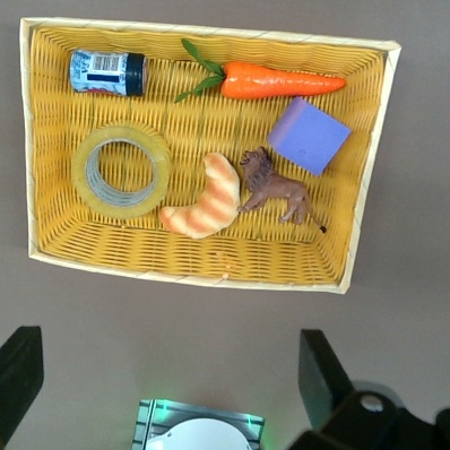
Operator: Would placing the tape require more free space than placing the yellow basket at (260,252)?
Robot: no
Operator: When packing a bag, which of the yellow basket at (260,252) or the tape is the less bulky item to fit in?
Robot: the tape
